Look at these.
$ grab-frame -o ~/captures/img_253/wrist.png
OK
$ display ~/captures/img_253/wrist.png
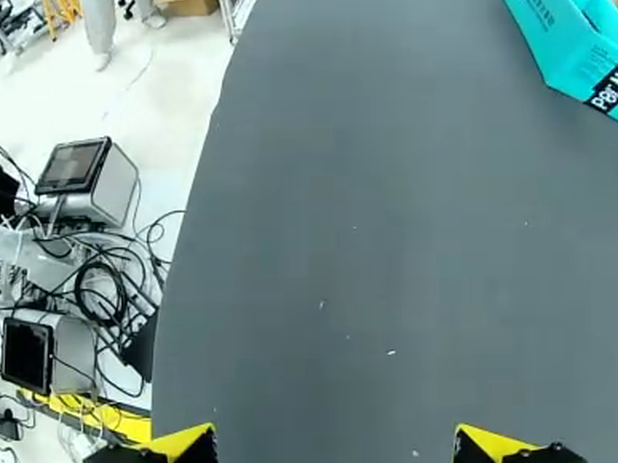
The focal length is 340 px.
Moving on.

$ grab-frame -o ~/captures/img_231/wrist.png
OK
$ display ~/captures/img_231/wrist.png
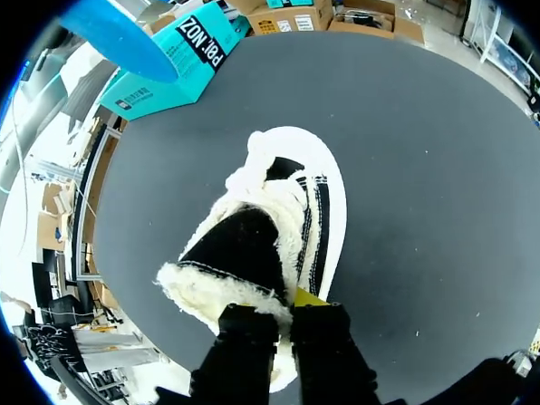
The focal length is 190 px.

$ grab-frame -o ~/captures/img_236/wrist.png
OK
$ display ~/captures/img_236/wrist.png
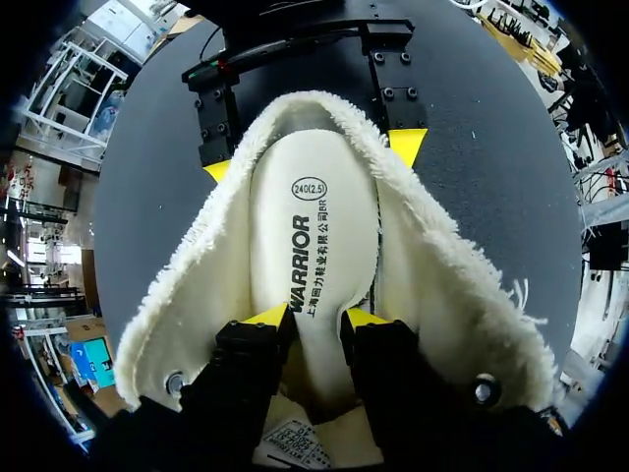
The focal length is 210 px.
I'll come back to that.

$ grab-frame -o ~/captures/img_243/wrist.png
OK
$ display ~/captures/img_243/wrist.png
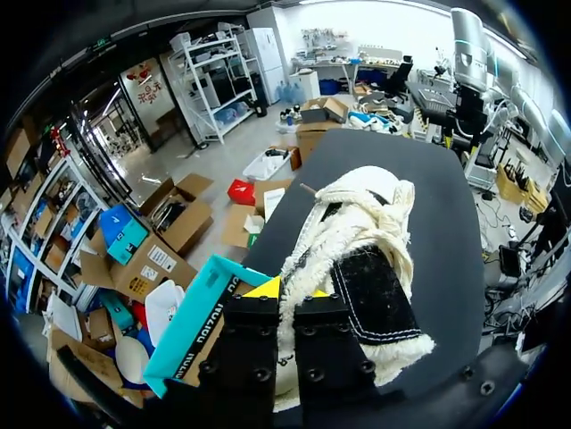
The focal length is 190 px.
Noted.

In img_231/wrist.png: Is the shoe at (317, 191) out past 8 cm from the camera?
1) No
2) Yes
2
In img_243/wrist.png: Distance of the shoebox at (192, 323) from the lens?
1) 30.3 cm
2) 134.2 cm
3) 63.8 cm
1
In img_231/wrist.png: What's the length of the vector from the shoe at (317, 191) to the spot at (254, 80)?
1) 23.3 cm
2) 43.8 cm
1
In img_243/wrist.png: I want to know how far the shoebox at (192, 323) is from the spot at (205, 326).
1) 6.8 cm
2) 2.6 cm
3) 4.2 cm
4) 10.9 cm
3
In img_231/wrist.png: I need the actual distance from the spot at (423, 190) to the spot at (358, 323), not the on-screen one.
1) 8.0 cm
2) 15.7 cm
2
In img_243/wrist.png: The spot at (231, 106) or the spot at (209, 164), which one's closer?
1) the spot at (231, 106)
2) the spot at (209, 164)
2
